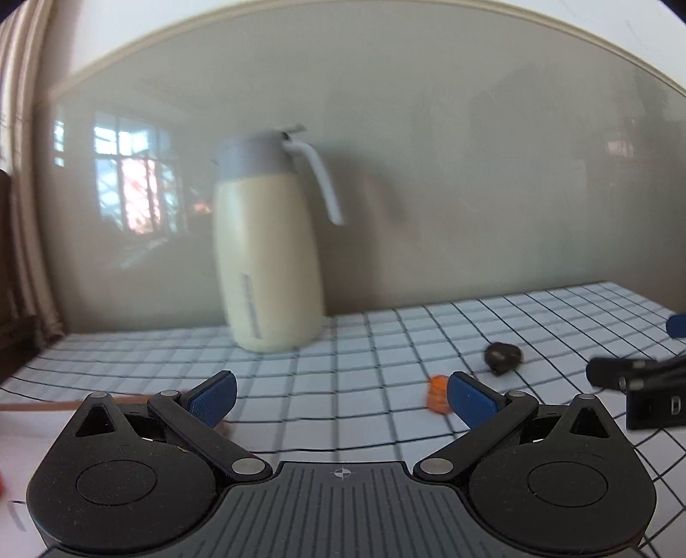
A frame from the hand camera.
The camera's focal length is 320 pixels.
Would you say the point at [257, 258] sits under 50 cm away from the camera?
yes
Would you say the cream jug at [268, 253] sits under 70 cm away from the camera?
yes
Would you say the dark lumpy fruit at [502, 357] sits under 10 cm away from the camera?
no
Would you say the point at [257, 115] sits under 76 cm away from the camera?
yes
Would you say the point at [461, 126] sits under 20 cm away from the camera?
no
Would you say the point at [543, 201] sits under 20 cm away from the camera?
no
